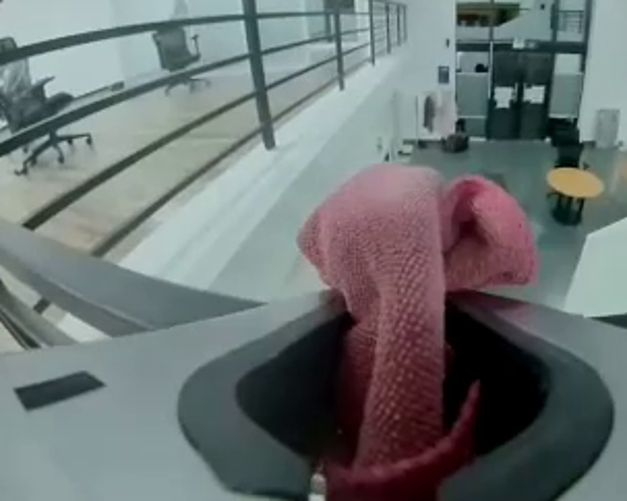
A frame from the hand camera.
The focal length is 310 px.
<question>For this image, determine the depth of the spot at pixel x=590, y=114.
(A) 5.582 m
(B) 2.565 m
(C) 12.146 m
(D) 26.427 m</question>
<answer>(A)</answer>
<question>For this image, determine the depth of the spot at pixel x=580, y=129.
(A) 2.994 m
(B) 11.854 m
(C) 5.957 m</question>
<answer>(C)</answer>
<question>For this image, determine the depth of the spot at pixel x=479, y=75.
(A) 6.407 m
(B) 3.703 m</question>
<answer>(A)</answer>
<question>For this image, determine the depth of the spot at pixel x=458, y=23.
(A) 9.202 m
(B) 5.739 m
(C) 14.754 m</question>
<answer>(B)</answer>
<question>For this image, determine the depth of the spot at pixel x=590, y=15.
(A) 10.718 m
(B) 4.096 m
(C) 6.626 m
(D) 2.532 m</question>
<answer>(B)</answer>
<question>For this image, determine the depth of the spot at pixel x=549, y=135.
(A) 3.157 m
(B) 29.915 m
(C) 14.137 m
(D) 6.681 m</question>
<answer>(D)</answer>
